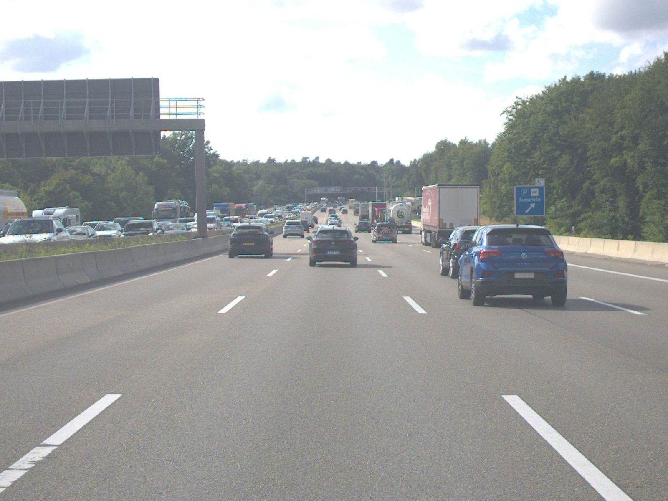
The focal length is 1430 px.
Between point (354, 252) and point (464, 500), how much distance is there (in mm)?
42310

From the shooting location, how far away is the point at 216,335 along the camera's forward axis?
1940cm

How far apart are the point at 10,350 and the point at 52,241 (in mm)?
20742

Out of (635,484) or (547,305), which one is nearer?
(635,484)

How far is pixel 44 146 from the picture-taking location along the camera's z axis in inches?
3150

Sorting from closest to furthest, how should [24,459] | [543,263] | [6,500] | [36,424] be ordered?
[6,500] < [24,459] < [36,424] < [543,263]

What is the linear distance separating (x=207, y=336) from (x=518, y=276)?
7.79m

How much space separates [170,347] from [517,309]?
9334mm

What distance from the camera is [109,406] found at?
39.6 ft

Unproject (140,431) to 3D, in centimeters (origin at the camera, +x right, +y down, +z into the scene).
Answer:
(-143, 133, 1059)

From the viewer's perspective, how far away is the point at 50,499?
7956 millimetres

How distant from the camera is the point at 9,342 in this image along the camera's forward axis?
1838cm

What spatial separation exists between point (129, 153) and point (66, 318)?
57908 mm

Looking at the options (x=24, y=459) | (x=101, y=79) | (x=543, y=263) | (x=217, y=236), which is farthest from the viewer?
(x=101, y=79)

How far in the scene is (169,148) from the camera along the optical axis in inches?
3146

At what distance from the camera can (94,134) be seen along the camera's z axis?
263 feet

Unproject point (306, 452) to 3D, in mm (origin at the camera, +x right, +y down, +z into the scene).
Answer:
(-184, 1347, 9617)

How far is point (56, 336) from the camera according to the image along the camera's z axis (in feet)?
63.1

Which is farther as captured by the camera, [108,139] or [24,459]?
[108,139]

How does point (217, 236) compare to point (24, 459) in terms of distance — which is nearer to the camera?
point (24, 459)

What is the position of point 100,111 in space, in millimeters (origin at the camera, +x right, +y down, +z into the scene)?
(-12764, -7576, 78445)

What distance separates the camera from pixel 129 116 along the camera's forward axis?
78512 millimetres

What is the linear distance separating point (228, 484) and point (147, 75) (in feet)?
239
